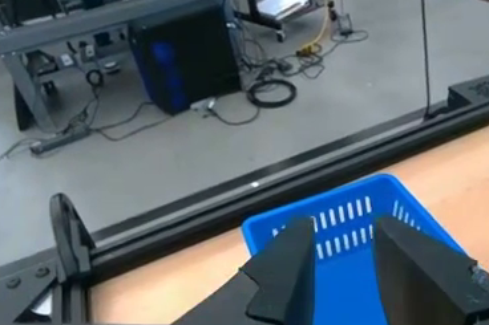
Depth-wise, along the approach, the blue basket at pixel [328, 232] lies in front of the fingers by 0.18 m.
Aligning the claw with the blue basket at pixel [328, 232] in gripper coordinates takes 0.01 m right and 0.10 m down.
